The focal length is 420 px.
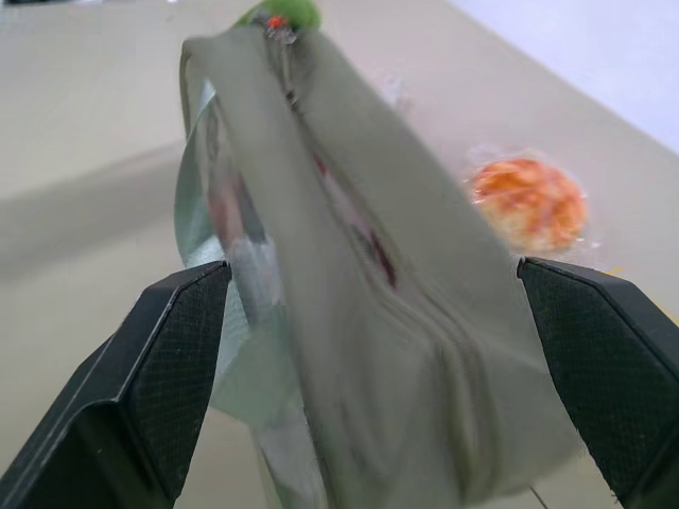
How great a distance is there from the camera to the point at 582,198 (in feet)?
1.245

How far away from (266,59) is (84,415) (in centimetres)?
14.2

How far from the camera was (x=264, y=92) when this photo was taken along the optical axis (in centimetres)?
14.8

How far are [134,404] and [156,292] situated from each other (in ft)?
0.078

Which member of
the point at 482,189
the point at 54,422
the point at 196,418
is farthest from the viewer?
the point at 482,189

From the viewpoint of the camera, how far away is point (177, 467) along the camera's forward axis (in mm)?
69

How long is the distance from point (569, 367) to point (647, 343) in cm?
1.9

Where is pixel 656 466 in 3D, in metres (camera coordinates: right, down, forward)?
(0.047, 0.031, 0.061)

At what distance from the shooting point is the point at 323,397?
0.086 m

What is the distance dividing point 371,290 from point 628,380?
0.174 ft

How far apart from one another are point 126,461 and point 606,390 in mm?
77

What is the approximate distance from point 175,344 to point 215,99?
0.350 feet

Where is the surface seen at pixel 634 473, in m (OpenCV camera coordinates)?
(0.045, 0.033, 0.062)

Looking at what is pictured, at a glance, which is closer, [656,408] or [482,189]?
[656,408]

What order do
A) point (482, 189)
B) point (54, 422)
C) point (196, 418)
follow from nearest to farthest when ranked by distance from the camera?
1. point (54, 422)
2. point (196, 418)
3. point (482, 189)

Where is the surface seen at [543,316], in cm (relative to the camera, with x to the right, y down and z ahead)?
(4.5, 1.3, 9.0)

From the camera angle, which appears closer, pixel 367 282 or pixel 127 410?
pixel 127 410

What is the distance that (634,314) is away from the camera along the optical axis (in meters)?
0.068

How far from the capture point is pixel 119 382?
0.192ft

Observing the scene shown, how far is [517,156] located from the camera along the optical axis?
42.8cm

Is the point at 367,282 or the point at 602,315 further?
the point at 367,282

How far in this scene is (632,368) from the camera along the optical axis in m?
0.065

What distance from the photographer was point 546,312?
89mm
